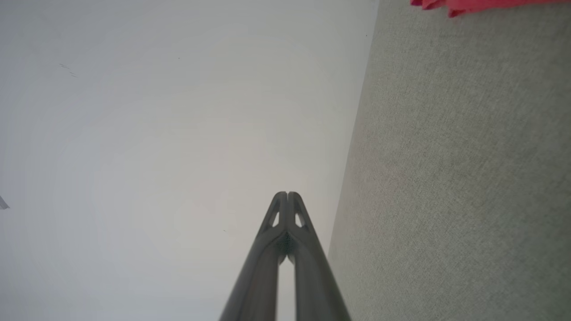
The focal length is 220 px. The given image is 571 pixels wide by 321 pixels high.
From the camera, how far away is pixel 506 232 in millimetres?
114

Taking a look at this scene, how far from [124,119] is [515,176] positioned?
658mm

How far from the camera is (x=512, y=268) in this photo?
0.366ft

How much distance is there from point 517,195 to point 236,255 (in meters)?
0.760

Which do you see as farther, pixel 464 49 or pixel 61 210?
pixel 61 210

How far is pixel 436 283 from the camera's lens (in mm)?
167

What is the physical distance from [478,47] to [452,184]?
0.090 metres

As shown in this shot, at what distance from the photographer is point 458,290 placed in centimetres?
14.6

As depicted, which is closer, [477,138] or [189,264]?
[477,138]

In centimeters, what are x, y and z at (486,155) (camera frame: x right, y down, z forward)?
(12.0, -0.3, 12.6)

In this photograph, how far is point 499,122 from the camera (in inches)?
4.65

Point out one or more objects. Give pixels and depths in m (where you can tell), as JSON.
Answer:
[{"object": "wall", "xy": [178, 133], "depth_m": 0.544}, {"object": "shirt", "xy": [482, 4]}]

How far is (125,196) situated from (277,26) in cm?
59.7

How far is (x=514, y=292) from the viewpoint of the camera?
0.362 feet

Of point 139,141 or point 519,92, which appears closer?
point 519,92

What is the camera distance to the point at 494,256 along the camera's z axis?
0.121 metres

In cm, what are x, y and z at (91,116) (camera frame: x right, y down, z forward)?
(-45.8, -10.4, 50.9)

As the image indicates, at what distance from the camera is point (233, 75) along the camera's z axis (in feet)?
1.618
